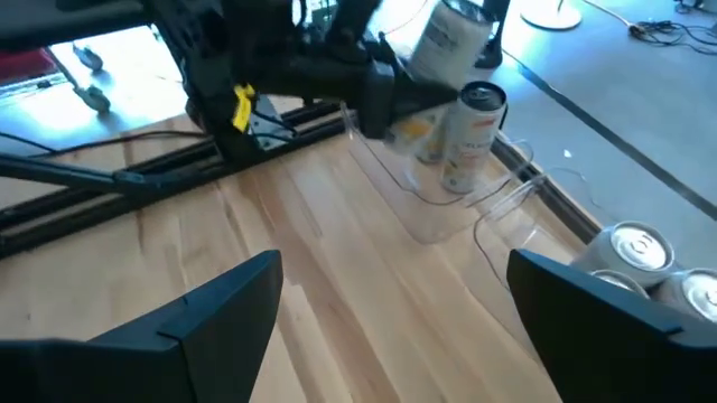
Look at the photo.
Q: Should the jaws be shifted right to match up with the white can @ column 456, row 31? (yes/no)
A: yes
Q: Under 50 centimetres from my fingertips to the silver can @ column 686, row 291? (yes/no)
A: yes
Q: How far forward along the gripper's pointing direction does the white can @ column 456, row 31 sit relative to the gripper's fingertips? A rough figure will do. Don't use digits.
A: twenty-six centimetres
